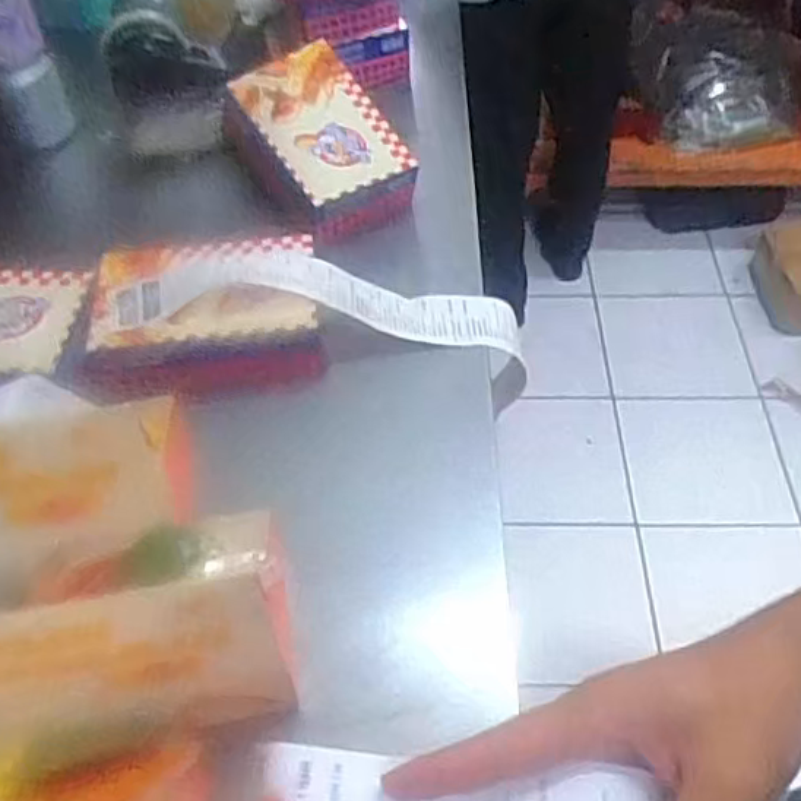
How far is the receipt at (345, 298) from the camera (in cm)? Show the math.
Edge pixels: (125, 287), (527, 383)
Real span ≈ 33.6 cm
Span in the image = √((527 − 125)² + (383 − 287)²) = 413 px
Focal length ≈ 840 px
Depth = focal length × real span / span in the image = 840 × 33.6 / 413 = 68.3 cm
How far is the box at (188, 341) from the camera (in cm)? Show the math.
Edge pixels: (70, 373), (323, 349)
Real span ≈ 19.5 cm
Span in the image = √((323 − 70)² + (373 − 349)²) = 254 px
Depth = focal length × real span / span in the image = 840 × 19.5 / 254 = 64.5 cm
